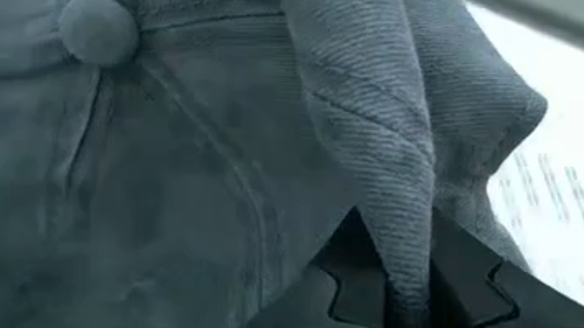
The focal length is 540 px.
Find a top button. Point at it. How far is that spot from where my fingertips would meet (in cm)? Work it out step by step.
Where the fingertips would meet: pixel (402, 222), depth ≈ 10.9 cm
Top button: pixel (96, 25), depth ≈ 13.4 cm
Ahead = object depth - fingertip depth = 13.4 - 10.9 = 2.5 cm
Right of the fingertips ≈ -7.4 cm
Down from the fingertips ≈ -4.5 cm
Total distance = √(ahead² + right² + down²) = √(2.5² + (-7.4)² + (-4.5)²) = 9.0 cm
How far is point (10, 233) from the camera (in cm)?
14.7
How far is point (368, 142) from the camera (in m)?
0.084
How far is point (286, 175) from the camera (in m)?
0.130
